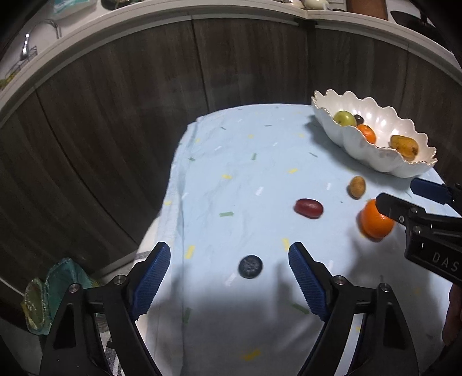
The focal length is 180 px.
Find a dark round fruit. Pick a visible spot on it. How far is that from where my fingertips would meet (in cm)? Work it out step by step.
Where the fingertips would meet: at (228, 242), depth ≈ 13.1 cm
Dark round fruit: at (251, 265), depth ≈ 14.4 cm
Ahead = object depth − fingertip depth = 14.4 − 13.1 = 1.3 cm
Right of the fingertips ≈ 1.9 cm
Down from the fingertips ≈ 2.5 cm
Total distance = √(ahead² + right² + down²) = √(1.3² + 1.9² + 2.5²) = 3.4 cm
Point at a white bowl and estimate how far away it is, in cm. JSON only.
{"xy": [368, 153], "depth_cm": 18.7}
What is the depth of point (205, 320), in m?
0.12
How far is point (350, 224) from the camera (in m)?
0.17
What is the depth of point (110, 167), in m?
0.38
